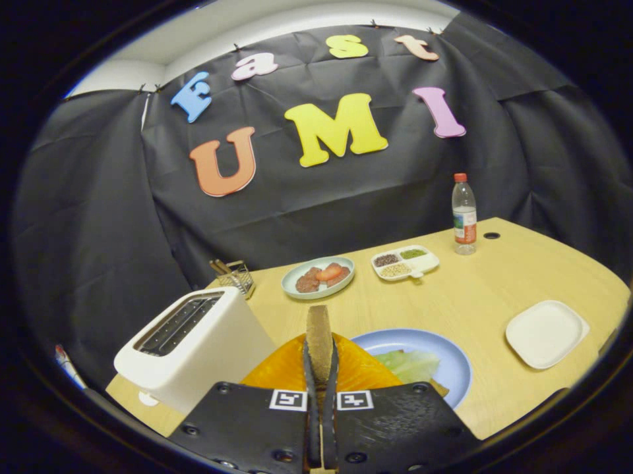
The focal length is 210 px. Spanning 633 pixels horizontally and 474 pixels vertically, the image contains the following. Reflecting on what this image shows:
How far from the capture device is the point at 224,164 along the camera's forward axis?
0.814 meters

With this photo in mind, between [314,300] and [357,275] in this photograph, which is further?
[357,275]

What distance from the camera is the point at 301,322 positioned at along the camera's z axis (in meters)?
0.384

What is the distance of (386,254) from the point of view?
586 mm

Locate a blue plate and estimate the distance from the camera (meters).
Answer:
(458, 368), 0.157 meters

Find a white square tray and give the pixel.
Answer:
(546, 332)

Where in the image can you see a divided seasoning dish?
[405, 262]

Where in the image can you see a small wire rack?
(234, 275)

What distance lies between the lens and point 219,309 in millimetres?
200

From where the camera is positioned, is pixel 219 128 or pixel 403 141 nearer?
pixel 403 141

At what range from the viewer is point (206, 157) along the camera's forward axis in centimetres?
81.0

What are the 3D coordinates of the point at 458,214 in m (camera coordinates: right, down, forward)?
(0.353, -0.066, 0.442)

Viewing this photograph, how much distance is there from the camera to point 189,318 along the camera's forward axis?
19.1cm

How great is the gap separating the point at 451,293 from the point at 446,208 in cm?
57.1

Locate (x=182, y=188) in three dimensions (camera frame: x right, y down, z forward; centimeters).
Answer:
(-63.5, -26.4, 83.4)

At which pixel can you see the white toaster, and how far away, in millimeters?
(194, 342), 143 millimeters

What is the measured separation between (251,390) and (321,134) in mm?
878

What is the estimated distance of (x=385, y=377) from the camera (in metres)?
0.075

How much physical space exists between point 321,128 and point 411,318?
0.803m

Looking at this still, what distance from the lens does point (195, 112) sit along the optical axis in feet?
2.454

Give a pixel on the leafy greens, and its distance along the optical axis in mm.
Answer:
(412, 363), 188 mm

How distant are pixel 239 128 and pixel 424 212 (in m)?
0.892

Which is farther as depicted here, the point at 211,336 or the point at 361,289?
the point at 361,289
